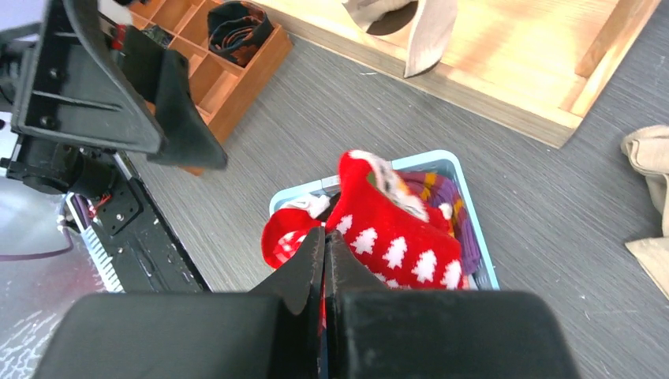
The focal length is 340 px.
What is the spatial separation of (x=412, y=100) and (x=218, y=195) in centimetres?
31.3

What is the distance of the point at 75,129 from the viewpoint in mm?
205

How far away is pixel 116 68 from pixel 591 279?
1.506 ft

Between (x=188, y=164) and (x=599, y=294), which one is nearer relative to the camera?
(x=188, y=164)

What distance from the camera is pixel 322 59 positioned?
528mm

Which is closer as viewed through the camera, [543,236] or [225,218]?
[543,236]

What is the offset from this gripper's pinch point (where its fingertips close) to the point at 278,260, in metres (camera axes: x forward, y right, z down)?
(0.191, -0.049, 0.048)

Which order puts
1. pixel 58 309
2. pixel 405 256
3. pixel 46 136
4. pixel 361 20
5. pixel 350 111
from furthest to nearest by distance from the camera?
pixel 58 309
pixel 350 111
pixel 361 20
pixel 46 136
pixel 405 256

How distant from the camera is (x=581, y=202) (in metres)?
0.373

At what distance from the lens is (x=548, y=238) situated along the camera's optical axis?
373mm

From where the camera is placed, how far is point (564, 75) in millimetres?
412

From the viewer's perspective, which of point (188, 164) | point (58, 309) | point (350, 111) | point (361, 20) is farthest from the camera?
point (58, 309)

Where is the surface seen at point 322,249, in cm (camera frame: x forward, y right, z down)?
(11.5, -0.3, 1.9)

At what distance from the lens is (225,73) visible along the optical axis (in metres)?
0.571

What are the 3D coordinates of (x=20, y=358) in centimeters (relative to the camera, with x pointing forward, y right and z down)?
(52.8, -48.2, 25.7)

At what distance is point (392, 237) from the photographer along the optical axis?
0.511 feet

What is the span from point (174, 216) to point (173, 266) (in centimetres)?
7.7

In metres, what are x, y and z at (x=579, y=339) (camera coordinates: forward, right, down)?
(0.341, 0.252, 0.147)

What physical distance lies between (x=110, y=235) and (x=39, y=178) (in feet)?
0.429

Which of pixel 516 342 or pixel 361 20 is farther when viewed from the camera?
pixel 361 20

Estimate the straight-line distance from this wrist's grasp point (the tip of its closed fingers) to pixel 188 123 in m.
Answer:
0.188

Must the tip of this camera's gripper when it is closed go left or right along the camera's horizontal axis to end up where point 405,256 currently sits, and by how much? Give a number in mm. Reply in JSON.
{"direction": "right", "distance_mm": 37}

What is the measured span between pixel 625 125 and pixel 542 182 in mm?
111

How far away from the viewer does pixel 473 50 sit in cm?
45.5

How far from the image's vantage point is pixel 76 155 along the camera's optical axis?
490mm

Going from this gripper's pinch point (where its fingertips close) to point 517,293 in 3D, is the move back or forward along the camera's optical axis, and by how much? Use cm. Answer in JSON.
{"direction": "back", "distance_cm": 11.5}

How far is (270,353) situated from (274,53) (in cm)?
54.8
